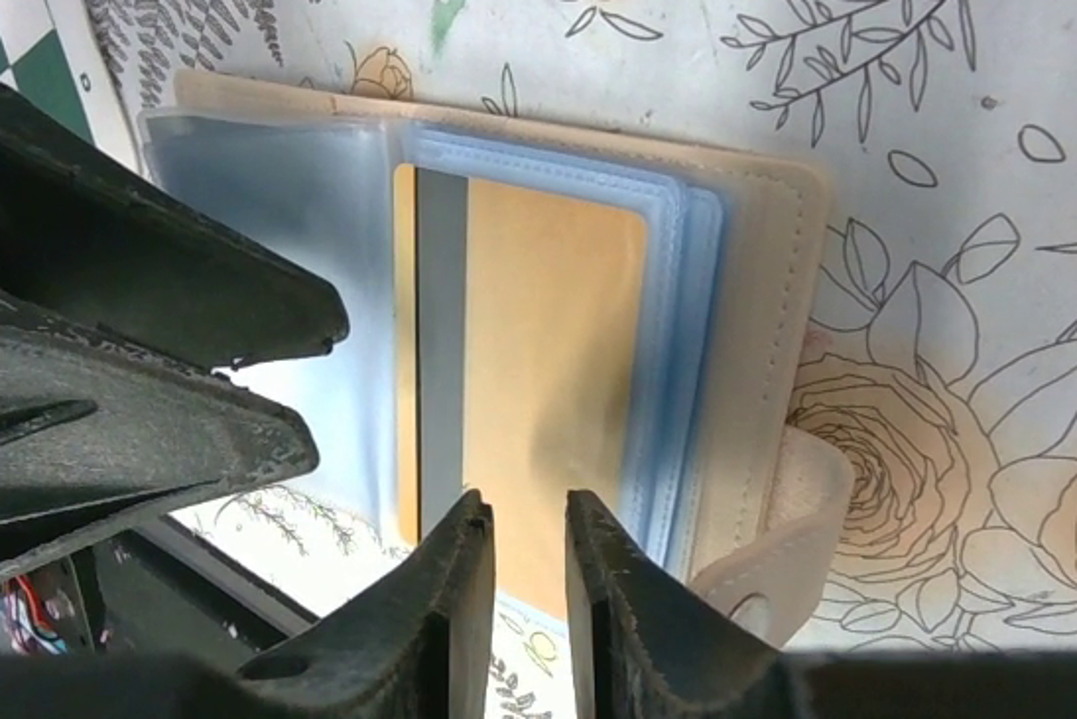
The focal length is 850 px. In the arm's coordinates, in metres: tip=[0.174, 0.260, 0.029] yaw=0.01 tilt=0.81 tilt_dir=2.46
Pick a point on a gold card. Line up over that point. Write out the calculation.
Gold card: pixel (560, 377)
Where the gripper would land: (576, 481)
Error right in the image ≈ -0.004 m
Error up in the image ≈ 0.020 m
Image right, in the arm's axes = (cos(yaw), sin(yaw)) = (cos(0.01), sin(0.01)) = (1.000, 0.010)
Image up, in the arm's axes = (-sin(yaw), cos(yaw)) = (-0.010, 1.000)
Move = error right × image right + error up × image up = -0.004 × (1.000, 0.010) + 0.020 × (-0.010, 1.000) = (-0.004, 0.020) m
Target = tip + move = (0.174, 0.260) + (-0.004, 0.020) = (0.170, 0.280) m
Distance to move = √((-0.004)² + 0.020²) = 0.02040 m
Lined up already (within 0.02 m)? 0.02040 ≥ 0.02, so no
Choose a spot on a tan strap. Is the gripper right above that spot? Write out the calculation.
Tan strap: pixel (794, 524)
Where the gripper would land: (576, 481)
Error right in the image ≈ 0.043 m
Error up in the image ≈ 0.007 m, ignoring height (the point only appears below the landing spot because of the viewpoint)
Image right, in the arm's axes = (cos(yaw), sin(yaw)) = (cos(0.01), sin(0.01)) = (1.000, 0.010)
Image up, in the arm's axes = (-sin(yaw), cos(yaw)) = (-0.010, 1.000)
Move = error right × image right + error up × image up = 0.043 × (1.000, 0.010) + 0.007 × (-0.010, 1.000) = (0.043, 0.007) m
Target = tip + move = (0.174, 0.260) + (0.043, 0.007) = (0.217, 0.267) m
Distance to move = √(0.043² + 0.007²) = 0.044 m
Lined up (within 0.02 m)? 0.044 ≥ 0.02, so no
